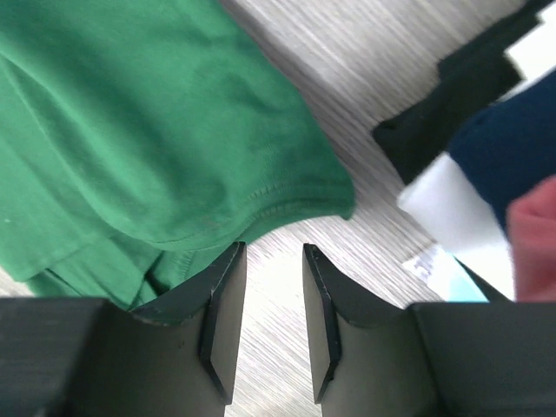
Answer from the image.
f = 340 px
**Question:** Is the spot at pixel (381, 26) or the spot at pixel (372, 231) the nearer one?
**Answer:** spot at pixel (381, 26)

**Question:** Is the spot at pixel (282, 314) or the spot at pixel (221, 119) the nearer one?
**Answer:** spot at pixel (221, 119)

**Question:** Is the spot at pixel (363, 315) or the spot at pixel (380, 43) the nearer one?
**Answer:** spot at pixel (363, 315)

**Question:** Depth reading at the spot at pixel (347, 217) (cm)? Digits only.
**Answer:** 15.9

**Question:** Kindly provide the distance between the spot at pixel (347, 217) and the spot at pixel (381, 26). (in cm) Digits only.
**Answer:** 7.9

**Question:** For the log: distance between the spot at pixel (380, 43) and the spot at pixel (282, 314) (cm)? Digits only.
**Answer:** 15.5

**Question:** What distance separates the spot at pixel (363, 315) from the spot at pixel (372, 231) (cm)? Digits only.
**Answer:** 9.7

